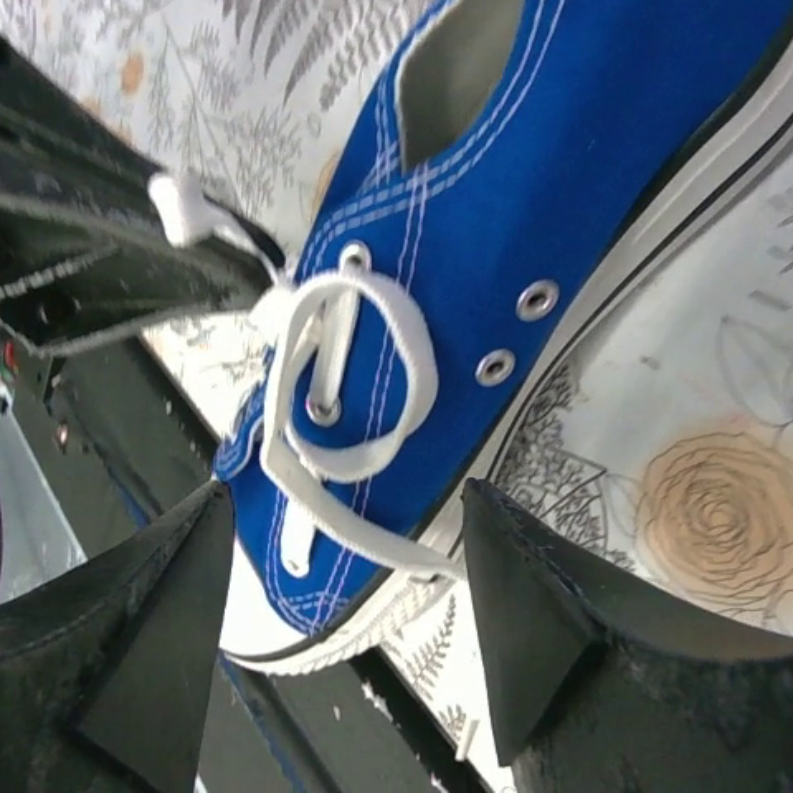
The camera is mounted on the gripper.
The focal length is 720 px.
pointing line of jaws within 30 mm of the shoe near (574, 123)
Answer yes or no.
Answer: no
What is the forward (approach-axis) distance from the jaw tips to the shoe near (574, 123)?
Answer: In the gripper's forward direction, the gap from the tips to the shoe near (574, 123) measures 1.4 in.
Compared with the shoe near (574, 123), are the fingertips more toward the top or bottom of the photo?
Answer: The fingertips are closer to the bottom edge than the shoe near (574, 123).
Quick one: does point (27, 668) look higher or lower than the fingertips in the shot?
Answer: Point (27, 668) is lower in the shot.
